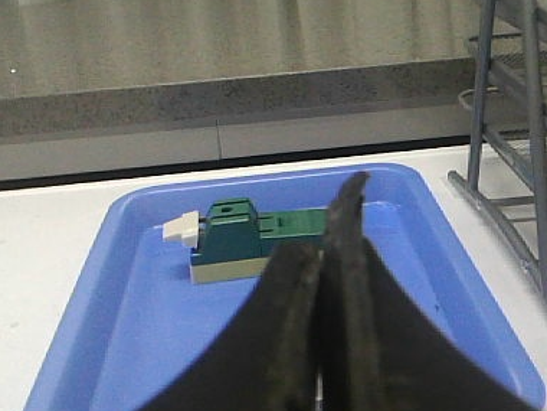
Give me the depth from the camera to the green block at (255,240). roughly 52.5 cm
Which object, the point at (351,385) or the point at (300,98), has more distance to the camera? the point at (300,98)
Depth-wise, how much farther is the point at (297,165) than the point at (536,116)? roughly 30.6 cm
